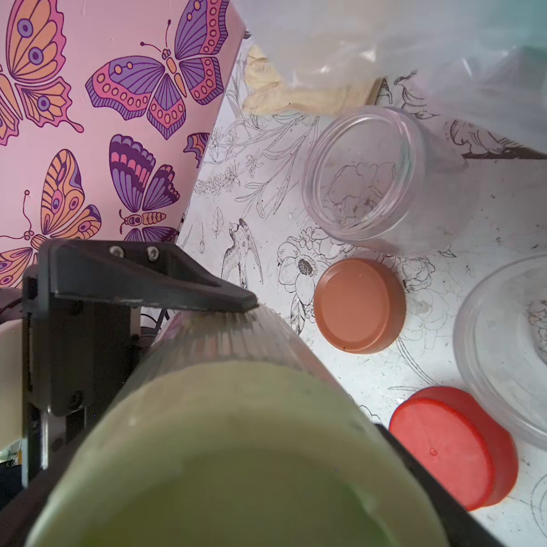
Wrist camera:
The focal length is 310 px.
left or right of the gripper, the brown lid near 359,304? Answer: right
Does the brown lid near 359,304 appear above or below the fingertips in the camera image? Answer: above
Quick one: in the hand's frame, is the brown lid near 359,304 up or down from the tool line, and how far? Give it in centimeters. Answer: down: 6.2
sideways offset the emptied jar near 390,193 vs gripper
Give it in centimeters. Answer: right: 8.8
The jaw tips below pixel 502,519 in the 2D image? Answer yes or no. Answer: no
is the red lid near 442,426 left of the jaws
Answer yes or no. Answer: no
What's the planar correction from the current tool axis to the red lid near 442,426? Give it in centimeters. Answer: right: 14.0, down: 9.3
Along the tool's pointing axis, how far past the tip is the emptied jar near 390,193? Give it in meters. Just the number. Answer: 0.112
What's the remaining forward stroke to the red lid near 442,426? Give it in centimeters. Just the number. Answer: 8.0
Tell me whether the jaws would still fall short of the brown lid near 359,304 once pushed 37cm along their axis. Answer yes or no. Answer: no
